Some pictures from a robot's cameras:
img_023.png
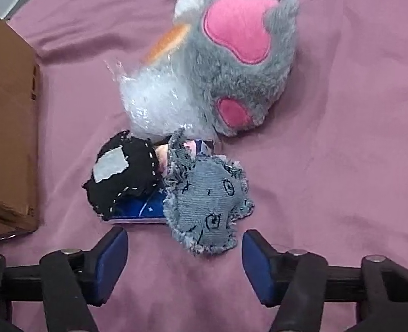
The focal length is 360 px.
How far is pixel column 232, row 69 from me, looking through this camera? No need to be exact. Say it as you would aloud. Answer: Eight inches.
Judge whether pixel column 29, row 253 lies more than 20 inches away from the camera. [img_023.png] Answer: No.
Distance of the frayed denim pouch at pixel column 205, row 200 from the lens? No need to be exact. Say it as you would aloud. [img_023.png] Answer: Eight inches.
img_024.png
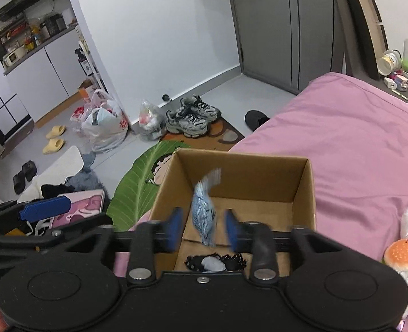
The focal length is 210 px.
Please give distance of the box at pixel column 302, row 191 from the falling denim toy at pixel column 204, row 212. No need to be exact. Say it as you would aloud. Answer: Six inches.
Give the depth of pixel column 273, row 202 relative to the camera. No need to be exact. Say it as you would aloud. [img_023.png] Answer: Nine inches.
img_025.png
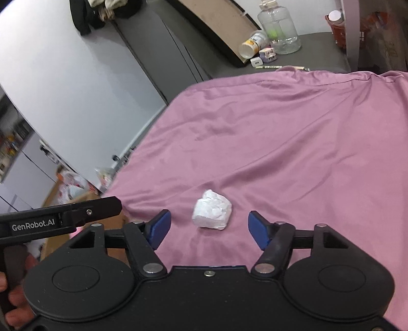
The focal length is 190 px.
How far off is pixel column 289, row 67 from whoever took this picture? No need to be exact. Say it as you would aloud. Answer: Fifteen inches.
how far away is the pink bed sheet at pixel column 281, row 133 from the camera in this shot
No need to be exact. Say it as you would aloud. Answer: Eleven inches.
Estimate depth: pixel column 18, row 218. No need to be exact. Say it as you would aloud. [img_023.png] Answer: Ten inches.
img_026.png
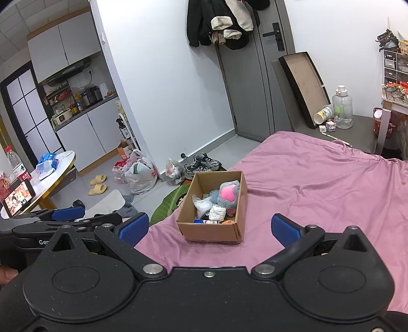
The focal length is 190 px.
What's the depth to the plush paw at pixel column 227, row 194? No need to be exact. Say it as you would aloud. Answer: Twenty-one inches.
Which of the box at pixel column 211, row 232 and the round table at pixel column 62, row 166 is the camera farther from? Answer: The round table.
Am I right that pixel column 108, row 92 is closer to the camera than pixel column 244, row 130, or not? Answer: No.
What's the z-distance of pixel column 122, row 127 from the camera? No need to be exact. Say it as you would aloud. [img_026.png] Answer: Sixty-four inches.
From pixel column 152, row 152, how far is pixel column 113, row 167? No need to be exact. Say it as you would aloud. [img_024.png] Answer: Ten inches.
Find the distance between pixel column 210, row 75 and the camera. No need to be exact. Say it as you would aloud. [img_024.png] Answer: Fifty-five inches.
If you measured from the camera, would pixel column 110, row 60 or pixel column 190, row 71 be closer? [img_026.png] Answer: Pixel column 110, row 60.
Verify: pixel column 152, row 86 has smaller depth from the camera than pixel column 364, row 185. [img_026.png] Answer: No.
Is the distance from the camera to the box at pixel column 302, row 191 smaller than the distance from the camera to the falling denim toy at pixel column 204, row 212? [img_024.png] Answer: No.
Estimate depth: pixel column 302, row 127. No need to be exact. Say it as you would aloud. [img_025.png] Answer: Ten inches.
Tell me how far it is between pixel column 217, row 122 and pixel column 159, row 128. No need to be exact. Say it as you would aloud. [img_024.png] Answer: Thirteen inches.
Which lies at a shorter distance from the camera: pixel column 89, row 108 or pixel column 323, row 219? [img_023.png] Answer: Pixel column 323, row 219.
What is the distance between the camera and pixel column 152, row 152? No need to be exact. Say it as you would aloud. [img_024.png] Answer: Forty-four inches.
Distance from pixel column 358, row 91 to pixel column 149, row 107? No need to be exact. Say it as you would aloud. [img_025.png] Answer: Sixty inches.
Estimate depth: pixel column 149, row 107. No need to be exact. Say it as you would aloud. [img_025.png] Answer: Fifty-nine inches.
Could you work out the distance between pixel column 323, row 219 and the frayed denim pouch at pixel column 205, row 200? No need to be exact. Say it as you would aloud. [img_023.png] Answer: Three inches.
